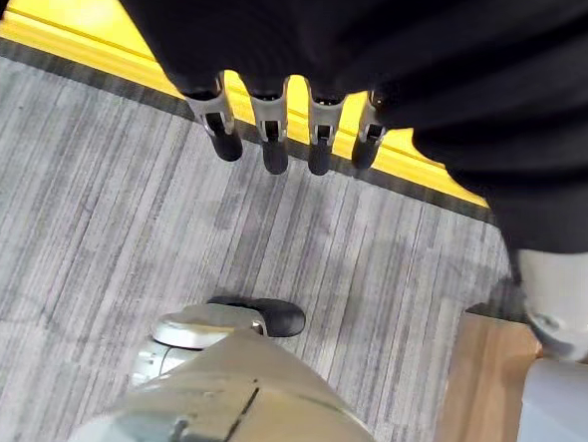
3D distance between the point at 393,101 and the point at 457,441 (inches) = 29.0
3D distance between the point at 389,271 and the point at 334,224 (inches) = 5.9
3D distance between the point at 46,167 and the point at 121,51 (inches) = 11.8
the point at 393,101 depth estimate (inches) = 3.0
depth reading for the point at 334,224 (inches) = 24.8
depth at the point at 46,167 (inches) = 23.2
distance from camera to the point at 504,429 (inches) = 18.9
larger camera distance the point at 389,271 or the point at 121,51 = point at 389,271
